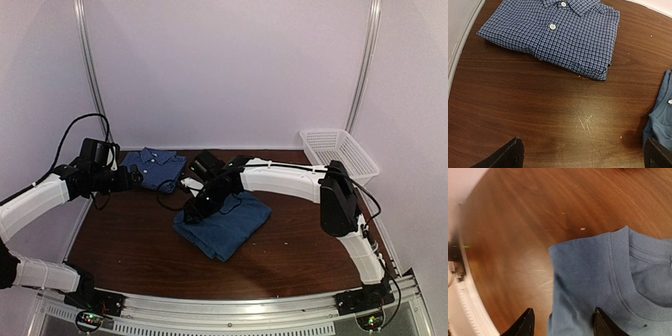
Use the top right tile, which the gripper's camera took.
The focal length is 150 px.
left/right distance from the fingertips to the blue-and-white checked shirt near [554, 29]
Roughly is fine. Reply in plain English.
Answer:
Looks like 6 centimeters to the left.
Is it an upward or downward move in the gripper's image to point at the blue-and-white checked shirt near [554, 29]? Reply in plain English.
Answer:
Up, in the image.
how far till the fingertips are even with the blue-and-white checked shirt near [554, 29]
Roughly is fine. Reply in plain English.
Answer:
About 23 centimeters along the axis.
